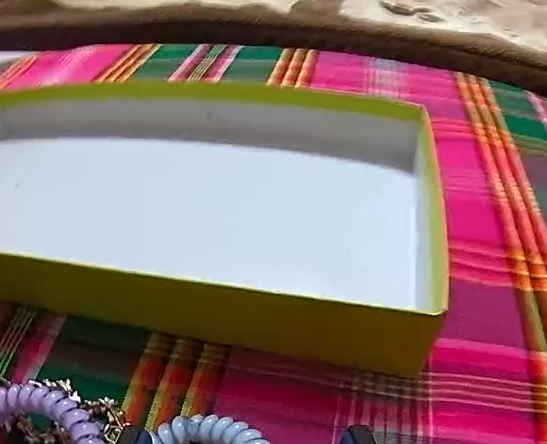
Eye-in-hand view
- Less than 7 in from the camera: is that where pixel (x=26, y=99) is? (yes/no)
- No
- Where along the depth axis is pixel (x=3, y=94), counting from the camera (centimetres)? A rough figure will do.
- 29 cm
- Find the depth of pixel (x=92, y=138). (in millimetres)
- 280 mm
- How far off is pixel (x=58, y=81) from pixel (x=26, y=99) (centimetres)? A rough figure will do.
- 9 cm
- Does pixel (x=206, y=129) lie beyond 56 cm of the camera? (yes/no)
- No
